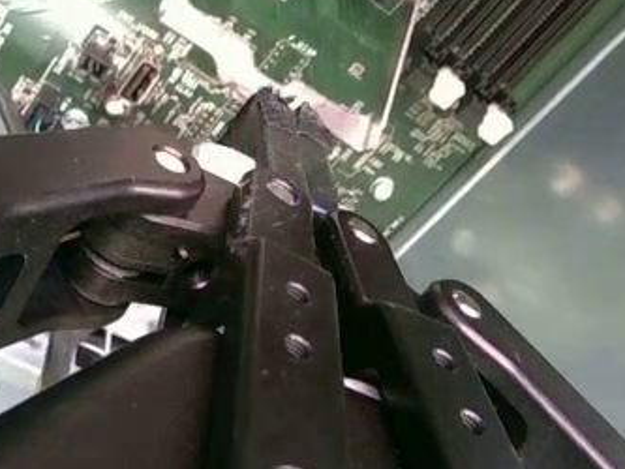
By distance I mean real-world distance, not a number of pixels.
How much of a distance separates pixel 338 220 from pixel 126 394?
0.065 meters

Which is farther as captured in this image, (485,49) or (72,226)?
(485,49)

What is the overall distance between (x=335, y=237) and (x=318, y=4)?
0.105 metres

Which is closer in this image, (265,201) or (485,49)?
(265,201)

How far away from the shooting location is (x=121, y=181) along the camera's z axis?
0.099 metres

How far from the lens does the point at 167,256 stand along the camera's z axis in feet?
0.362

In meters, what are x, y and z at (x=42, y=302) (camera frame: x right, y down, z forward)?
(-0.037, 0.010, 0.100)

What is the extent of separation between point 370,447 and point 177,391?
0.023 meters

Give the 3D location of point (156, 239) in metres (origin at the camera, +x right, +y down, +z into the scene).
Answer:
(-0.023, 0.001, 0.110)

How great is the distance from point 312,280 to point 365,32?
0.135 metres

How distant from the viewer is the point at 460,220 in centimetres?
24.3

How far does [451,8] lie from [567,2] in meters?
0.034

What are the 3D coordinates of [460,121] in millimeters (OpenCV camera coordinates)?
(42, -33, 220)

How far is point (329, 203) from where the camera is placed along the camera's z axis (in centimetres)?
13.7

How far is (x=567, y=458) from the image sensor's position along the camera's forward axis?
0.348ft

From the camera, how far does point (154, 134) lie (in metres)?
0.116

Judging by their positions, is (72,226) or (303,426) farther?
(72,226)

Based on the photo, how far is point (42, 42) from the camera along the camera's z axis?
201 millimetres

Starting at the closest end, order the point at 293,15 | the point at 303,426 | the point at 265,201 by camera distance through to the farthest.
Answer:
the point at 303,426
the point at 265,201
the point at 293,15

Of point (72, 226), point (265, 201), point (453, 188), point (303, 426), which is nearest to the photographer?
point (303, 426)

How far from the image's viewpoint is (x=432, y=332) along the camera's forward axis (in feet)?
0.337

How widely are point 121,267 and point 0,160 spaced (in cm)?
2.6

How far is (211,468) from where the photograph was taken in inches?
2.66
